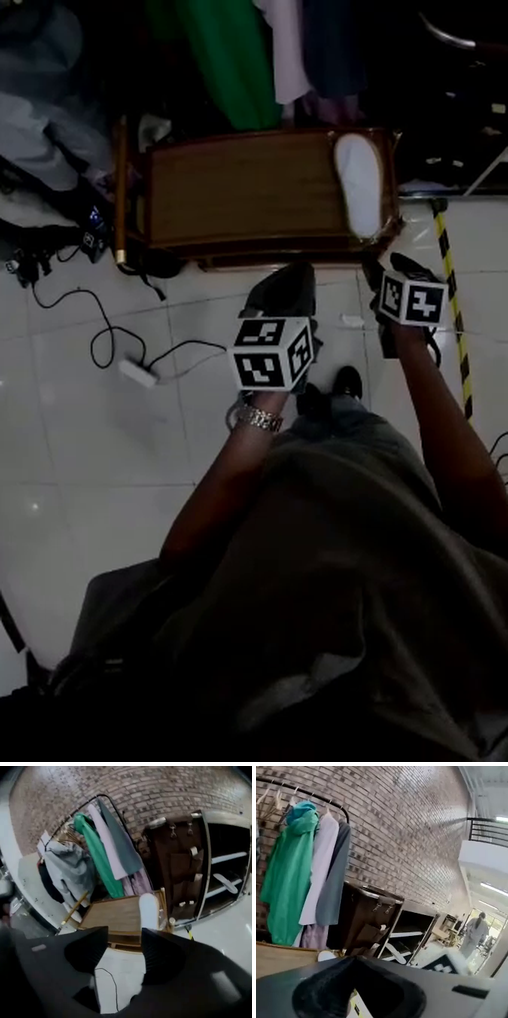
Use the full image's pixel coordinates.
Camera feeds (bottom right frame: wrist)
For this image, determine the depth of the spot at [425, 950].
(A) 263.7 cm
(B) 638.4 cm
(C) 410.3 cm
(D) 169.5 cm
A
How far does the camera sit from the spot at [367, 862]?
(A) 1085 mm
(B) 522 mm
A
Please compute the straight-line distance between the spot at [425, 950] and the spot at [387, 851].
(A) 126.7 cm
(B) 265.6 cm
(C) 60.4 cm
B
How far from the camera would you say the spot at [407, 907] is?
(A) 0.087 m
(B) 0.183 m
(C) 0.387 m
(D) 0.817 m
D
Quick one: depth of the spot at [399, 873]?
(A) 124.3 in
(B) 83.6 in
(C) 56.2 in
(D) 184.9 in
C
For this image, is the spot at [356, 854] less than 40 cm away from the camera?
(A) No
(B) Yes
A
